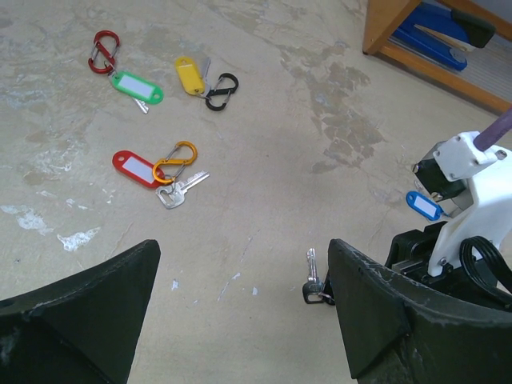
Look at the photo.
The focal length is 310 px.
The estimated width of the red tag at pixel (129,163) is 2.2 cm.
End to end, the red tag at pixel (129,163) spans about 4.1 cm.
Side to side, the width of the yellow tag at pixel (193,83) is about 2.1 cm.
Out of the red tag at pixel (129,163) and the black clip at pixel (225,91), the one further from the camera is the black clip.
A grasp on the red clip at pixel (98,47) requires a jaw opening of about 2.2 cm.
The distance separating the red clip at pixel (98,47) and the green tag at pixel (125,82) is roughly 4.4 cm.
